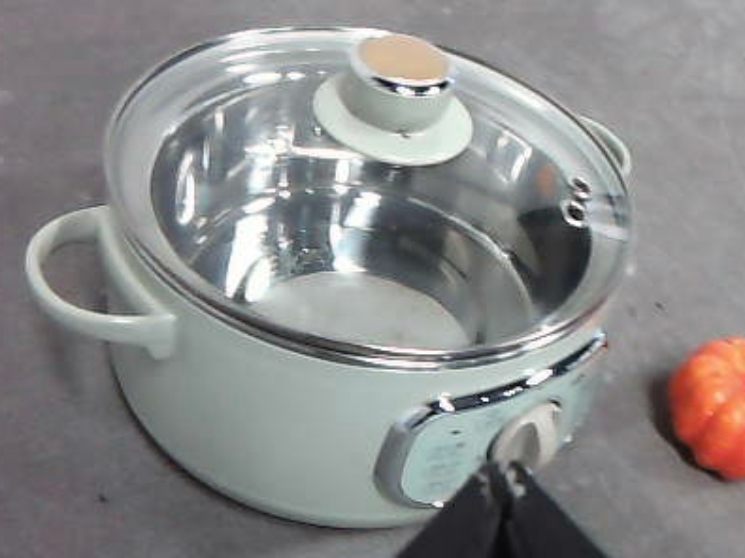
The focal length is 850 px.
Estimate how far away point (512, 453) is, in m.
0.375
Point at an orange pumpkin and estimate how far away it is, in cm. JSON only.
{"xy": [744, 410], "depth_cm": 47.1}
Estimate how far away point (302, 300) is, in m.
0.504
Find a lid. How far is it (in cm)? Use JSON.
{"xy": [359, 193], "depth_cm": 49.8}
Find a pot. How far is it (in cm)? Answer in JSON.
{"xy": [359, 236], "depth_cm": 51.8}
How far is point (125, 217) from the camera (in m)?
0.340
